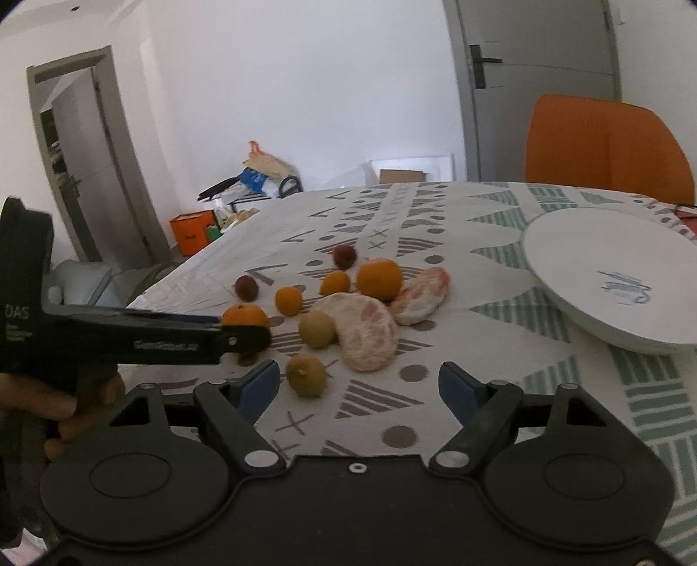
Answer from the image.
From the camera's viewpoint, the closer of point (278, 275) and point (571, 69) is point (278, 275).
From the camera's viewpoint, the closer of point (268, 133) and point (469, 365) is point (469, 365).
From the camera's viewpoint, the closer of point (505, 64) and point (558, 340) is point (558, 340).
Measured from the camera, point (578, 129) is 56 cm away.
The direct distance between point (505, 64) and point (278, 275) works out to 158 cm.
